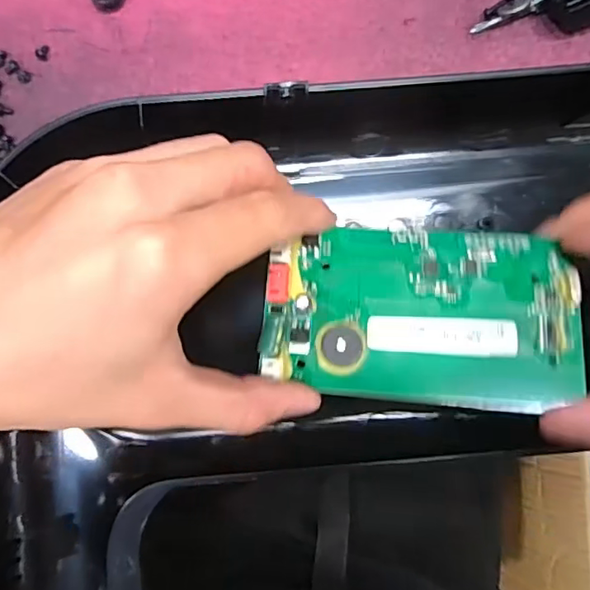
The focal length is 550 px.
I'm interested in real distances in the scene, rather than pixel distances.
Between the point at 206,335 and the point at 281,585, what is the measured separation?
293 millimetres

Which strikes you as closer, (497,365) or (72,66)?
(497,365)

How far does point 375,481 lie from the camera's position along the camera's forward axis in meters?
0.526

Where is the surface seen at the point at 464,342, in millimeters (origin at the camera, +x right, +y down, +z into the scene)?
(57, 16, 194)

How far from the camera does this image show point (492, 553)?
48.3cm

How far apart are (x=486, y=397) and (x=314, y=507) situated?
275mm

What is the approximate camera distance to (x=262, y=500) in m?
0.425

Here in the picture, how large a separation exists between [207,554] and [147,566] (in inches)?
1.72

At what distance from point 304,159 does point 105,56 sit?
0.322 ft

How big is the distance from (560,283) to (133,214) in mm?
145

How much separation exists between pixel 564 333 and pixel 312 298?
0.279 ft

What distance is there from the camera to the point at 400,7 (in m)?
0.244

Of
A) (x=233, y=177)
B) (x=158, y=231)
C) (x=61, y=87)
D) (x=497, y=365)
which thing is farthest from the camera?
(x=61, y=87)

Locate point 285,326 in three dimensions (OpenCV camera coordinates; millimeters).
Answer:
(-4, 11, 196)

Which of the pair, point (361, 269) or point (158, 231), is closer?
point (158, 231)

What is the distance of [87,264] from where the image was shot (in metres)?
0.138

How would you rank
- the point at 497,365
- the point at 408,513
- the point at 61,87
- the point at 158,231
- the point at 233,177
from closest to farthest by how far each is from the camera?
1. the point at 158,231
2. the point at 233,177
3. the point at 497,365
4. the point at 61,87
5. the point at 408,513

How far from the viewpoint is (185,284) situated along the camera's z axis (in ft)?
0.481

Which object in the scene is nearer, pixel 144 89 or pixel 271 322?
pixel 271 322

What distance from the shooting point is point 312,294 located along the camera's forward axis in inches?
7.90

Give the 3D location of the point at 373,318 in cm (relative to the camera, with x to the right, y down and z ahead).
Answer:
(2.7, 0.8, 19.7)

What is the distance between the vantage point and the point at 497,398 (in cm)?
19.2

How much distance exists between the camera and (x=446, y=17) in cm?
24.8
